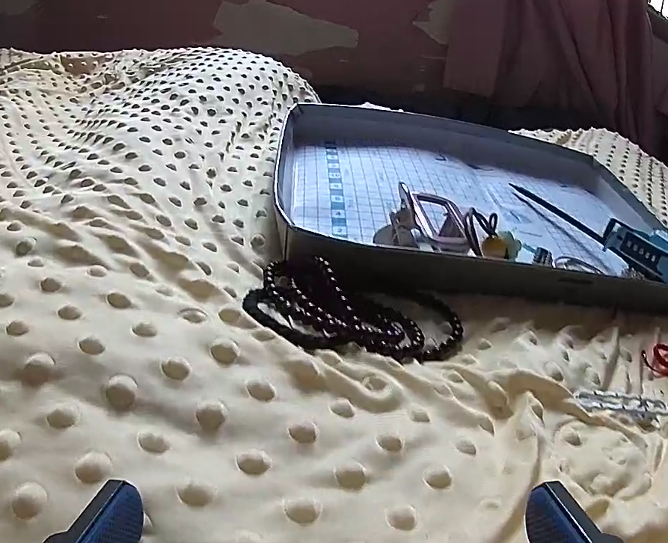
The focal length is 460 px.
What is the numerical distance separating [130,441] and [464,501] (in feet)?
0.349

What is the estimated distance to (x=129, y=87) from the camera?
0.518m

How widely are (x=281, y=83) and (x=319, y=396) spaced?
0.506 metres

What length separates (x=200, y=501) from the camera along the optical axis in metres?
0.111

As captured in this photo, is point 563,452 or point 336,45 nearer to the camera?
point 563,452

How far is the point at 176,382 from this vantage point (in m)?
0.144

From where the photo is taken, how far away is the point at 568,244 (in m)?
0.353

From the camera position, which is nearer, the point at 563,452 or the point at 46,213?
the point at 563,452

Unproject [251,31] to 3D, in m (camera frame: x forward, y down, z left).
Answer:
(1.117, -0.661, 0.217)

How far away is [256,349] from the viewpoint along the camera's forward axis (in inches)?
6.76

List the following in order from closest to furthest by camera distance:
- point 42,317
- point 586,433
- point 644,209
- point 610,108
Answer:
point 42,317
point 586,433
point 644,209
point 610,108

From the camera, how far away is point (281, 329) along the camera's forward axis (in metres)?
0.192

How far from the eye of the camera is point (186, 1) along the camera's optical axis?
1.059 metres

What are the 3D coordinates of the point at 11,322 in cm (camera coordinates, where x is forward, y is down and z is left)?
(13.7, 1.3, 11.7)

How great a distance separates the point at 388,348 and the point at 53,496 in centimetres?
15.0

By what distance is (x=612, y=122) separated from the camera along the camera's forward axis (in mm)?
1105

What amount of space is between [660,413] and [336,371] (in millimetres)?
174

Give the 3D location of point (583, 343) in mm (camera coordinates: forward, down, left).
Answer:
(240, 37, -147)

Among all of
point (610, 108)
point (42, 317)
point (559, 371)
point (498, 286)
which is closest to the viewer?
point (42, 317)

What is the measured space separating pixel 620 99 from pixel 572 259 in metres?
1.069

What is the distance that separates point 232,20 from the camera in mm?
1098

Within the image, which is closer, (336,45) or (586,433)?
(586,433)

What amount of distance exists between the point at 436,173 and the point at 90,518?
38.9 cm
